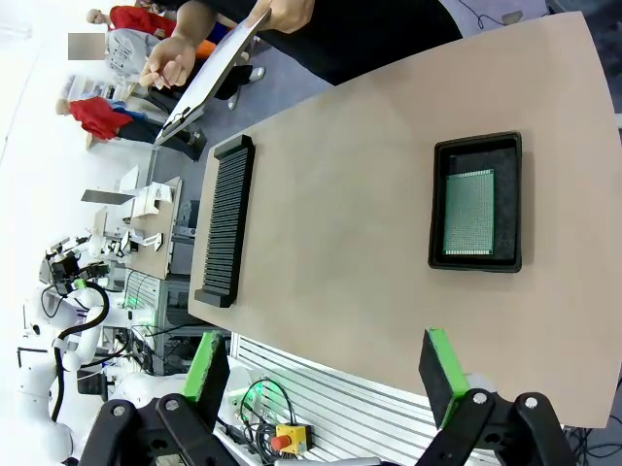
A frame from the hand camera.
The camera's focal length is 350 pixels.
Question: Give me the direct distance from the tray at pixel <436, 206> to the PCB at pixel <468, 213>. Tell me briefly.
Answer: It comes to 4.9 cm.

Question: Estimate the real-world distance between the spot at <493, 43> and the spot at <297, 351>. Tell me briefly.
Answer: About 69.6 cm, straight-line.

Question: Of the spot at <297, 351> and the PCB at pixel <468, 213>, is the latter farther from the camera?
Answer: No.

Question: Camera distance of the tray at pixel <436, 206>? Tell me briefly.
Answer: Its depth is about 48.9 cm.

